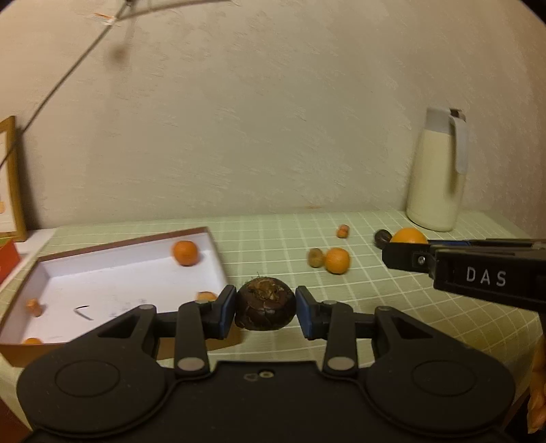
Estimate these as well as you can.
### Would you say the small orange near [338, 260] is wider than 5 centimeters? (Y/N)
N

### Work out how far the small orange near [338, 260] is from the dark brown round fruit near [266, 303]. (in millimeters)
Roughly 240 millimeters

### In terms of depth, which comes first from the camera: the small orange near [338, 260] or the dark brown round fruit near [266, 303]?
The dark brown round fruit

